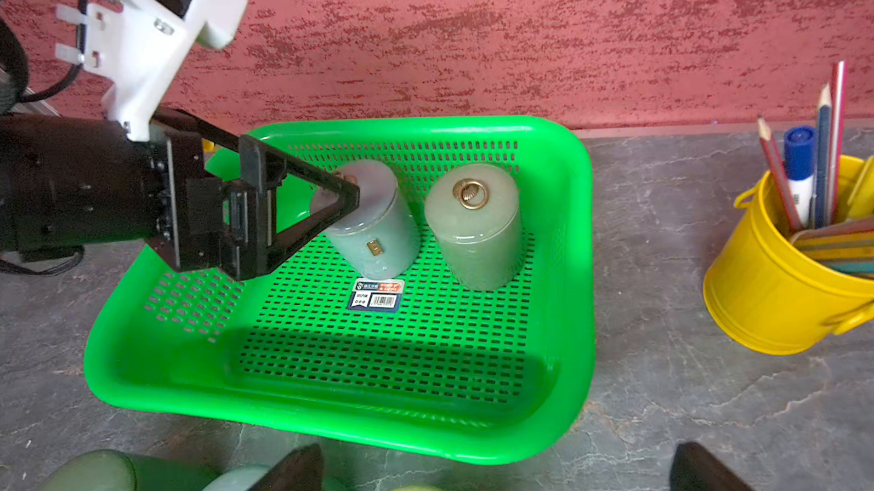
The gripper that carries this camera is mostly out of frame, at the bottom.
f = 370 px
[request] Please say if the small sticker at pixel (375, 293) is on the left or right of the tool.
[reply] left
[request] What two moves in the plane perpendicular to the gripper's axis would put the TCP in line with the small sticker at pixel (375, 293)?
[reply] left 0.118 m, then down 0.110 m
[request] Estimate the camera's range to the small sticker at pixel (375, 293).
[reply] 0.375 m
